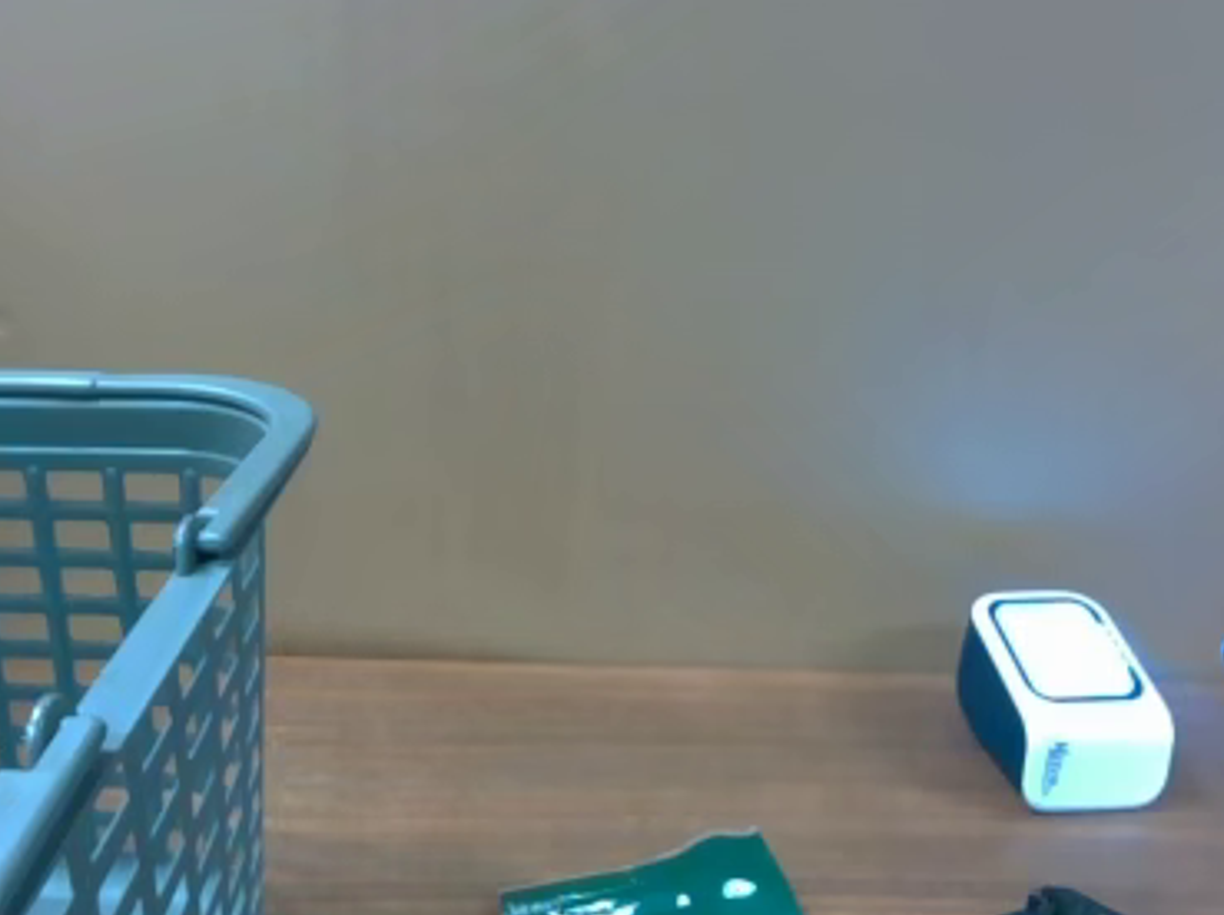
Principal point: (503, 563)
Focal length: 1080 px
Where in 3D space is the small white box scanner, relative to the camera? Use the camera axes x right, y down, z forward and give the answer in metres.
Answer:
0.328, 0.079, 0.626
